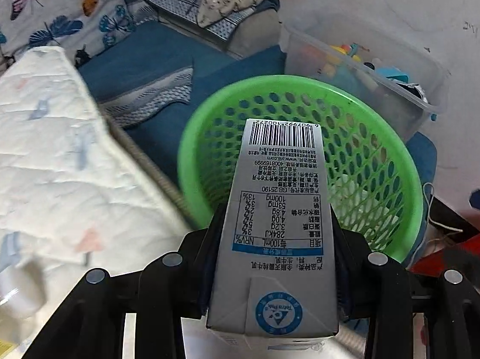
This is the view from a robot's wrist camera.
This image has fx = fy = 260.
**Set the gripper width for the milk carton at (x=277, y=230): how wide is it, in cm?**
4.2 centimeters

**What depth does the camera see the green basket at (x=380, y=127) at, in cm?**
33.2 centimeters

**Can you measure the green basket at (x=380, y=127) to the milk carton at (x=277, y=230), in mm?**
284 millimeters

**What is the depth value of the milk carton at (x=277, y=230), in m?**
0.093 meters

